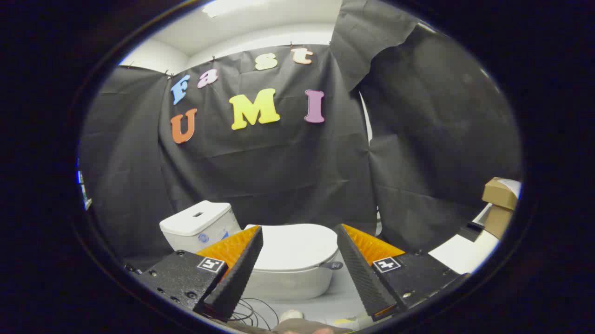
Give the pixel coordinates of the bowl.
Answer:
(288, 283)

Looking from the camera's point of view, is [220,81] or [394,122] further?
[220,81]

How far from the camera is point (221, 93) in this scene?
1045 millimetres

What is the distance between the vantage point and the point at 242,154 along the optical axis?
1142 millimetres

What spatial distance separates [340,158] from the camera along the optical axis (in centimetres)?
110.1

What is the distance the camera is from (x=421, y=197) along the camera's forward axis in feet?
1.760

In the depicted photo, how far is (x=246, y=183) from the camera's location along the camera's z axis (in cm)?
118.2

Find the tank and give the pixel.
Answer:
(197, 225)

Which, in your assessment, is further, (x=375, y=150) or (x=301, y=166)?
(x=301, y=166)

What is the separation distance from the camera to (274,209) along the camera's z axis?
1.226 metres

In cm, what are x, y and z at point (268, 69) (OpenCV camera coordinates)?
(-30.1, -104.5, 102.5)

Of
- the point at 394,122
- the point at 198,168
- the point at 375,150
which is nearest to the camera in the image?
the point at 394,122

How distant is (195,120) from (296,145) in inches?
40.44

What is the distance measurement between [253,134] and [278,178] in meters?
0.453

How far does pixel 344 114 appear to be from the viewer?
101.7cm

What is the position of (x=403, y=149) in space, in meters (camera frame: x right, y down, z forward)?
(0.537, -0.123, 0.649)

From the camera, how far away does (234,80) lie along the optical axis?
1.031 metres

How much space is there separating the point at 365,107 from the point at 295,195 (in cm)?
94.8

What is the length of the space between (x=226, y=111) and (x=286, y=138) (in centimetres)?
61.2
